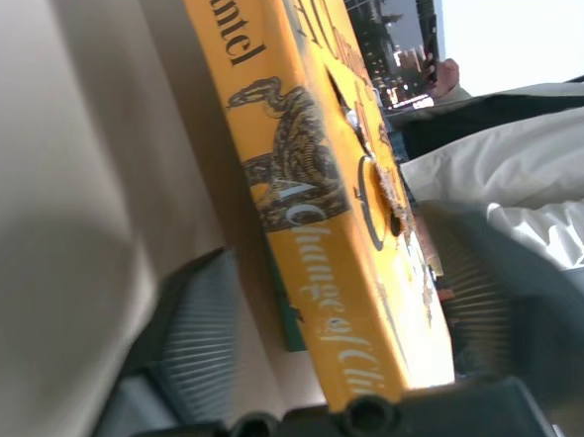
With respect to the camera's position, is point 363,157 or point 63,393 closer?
point 63,393

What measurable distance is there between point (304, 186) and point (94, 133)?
0.066 metres

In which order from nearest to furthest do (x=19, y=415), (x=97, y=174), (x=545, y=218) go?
(x=19, y=415) → (x=97, y=174) → (x=545, y=218)

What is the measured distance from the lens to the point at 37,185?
97 mm

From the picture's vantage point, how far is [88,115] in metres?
0.116

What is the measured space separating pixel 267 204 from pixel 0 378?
2.89 inches

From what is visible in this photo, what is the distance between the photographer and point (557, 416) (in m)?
0.067

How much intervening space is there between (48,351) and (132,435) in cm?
4.4

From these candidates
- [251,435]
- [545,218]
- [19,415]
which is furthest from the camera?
[545,218]

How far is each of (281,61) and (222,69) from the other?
1.8cm

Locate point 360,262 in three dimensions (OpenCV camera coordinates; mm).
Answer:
(20, 13, 114)

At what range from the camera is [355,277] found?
115 mm

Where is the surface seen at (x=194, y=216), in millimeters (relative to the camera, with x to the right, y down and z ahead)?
(-39, -1, 158)

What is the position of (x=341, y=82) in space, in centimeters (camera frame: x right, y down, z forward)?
(2.0, -5.5, 15.8)

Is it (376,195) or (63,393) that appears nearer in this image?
(63,393)

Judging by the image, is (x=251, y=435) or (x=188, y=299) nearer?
(x=251, y=435)

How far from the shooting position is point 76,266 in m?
0.103

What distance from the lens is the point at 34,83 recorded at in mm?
100

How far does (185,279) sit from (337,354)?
0.183ft

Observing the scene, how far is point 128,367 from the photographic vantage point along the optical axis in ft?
0.244

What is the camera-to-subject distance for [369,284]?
0.115 m

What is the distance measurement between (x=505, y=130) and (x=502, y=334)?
913 millimetres

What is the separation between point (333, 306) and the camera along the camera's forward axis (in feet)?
0.389
